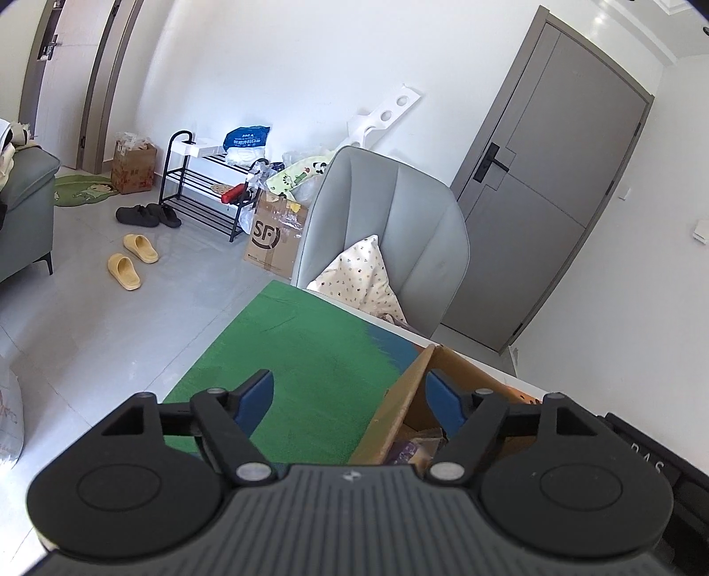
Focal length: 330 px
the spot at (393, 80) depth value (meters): 1.39
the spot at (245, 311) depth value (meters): 0.35
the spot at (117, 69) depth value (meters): 1.38
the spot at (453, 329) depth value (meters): 1.98
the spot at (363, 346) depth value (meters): 0.39
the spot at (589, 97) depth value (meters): 1.16
